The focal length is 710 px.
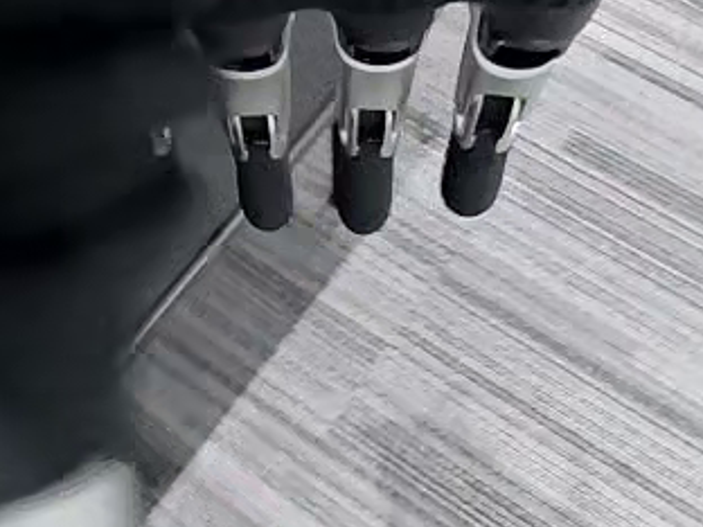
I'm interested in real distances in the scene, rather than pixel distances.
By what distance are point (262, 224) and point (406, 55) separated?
0.190 ft

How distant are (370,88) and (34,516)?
103mm

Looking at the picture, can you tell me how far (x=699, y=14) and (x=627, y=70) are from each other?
11.3 cm

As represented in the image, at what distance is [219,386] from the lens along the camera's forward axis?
634 mm

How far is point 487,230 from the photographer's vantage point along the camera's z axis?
712 millimetres

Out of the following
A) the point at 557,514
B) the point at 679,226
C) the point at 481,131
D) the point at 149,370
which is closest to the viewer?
the point at 481,131

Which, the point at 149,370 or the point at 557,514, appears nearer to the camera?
the point at 557,514

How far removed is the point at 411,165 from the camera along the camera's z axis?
0.746 metres

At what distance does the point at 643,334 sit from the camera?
66.3 cm

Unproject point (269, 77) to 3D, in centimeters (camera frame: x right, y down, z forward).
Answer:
(-1.6, -3.5, 14.6)

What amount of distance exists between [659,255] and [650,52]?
241mm

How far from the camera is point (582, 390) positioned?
63.6cm

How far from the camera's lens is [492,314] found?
2.200 ft

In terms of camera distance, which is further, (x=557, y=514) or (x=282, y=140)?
(x=557, y=514)

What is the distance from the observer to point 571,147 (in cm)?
75.9

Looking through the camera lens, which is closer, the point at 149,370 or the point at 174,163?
the point at 174,163

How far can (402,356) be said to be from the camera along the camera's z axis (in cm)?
64.9

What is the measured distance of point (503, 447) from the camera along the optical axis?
0.610 m

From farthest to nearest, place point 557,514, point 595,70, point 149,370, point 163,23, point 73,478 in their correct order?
point 595,70 → point 149,370 → point 557,514 → point 73,478 → point 163,23

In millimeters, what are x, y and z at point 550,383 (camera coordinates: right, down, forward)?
(179, 109, 639)

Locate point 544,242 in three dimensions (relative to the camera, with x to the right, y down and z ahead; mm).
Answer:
(184, -18, 707)

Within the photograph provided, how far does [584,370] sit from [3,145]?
0.640 metres
